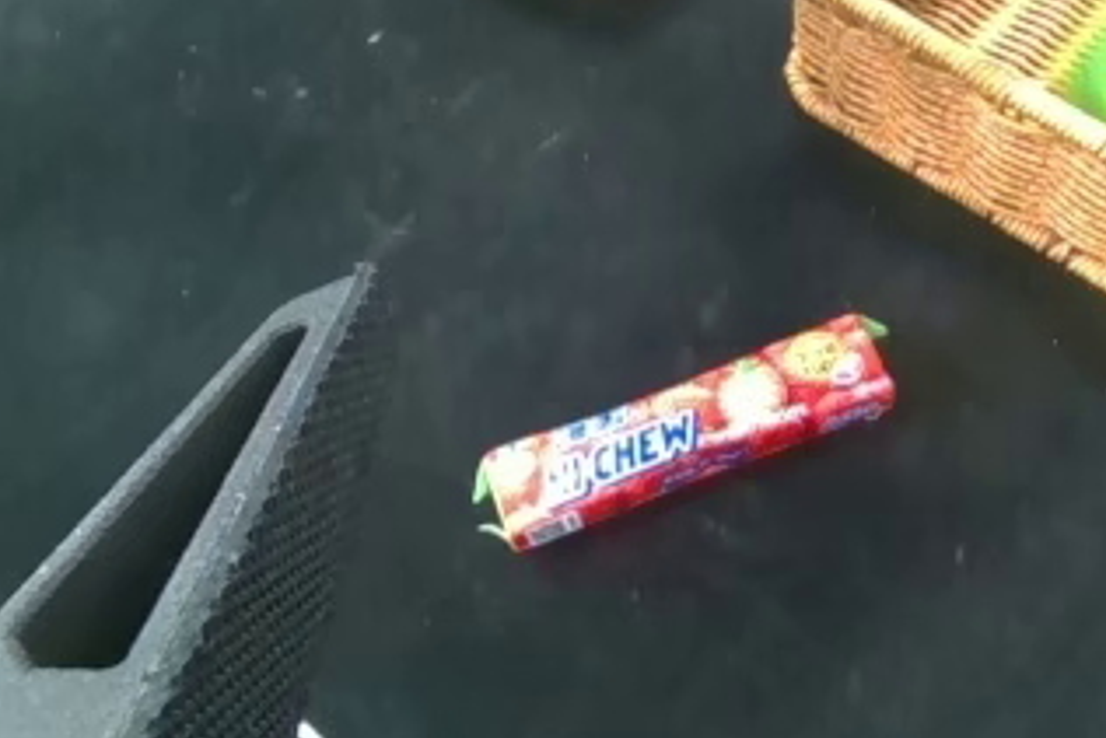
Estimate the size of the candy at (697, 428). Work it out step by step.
Actual span ≈ 12.5 cm
Endpoints: (497, 504), (880, 359)
Apparent span = √((880 - 497)² + (504 - 359)²) = 410 px
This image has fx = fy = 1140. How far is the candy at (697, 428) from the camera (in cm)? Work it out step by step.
Distance from the camera = focal length × actual span / apparent span = 1140 × 12.5 / 410 = 34.8 cm
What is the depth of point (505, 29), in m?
0.454
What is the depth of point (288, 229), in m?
0.415
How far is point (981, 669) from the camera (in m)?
0.328
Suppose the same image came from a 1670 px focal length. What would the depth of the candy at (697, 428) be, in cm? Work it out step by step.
Distance from the camera = focal length × actual span / apparent span = 1670 × 12.5 / 410 = 50.9 cm
